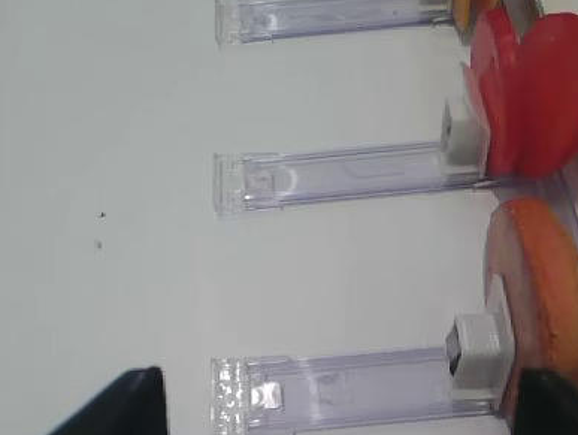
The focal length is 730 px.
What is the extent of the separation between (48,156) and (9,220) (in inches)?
1.85

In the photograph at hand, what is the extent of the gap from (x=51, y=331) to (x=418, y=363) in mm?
178

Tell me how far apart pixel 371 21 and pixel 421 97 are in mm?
76

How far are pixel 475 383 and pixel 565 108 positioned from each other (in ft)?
0.44

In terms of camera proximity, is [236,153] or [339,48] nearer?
[236,153]

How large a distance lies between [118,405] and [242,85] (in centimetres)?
36.9

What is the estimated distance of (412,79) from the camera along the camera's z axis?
44.5 centimetres

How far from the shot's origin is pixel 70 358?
1.164 feet

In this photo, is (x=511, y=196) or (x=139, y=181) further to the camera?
(x=139, y=181)

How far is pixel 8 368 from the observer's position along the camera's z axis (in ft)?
1.17

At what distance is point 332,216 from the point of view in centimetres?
39.0

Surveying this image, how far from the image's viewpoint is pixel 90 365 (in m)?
0.35

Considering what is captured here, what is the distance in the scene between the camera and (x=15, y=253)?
396 millimetres

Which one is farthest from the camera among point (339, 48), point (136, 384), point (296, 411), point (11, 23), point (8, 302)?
point (11, 23)

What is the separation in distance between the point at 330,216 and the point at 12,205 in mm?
176

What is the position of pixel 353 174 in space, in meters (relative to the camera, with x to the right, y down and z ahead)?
(0.036, -0.024, 0.406)

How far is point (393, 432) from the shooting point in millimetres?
316

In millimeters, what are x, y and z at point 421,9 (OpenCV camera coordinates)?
(87, -136, 479)

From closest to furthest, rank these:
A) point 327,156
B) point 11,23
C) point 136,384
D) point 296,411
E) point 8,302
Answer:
point 136,384 < point 296,411 < point 8,302 < point 327,156 < point 11,23

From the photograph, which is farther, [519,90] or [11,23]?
[11,23]

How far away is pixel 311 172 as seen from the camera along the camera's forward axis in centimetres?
40.8

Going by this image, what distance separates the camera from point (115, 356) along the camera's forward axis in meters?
0.35

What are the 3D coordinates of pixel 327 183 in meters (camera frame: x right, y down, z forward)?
(0.022, -0.019, 0.403)
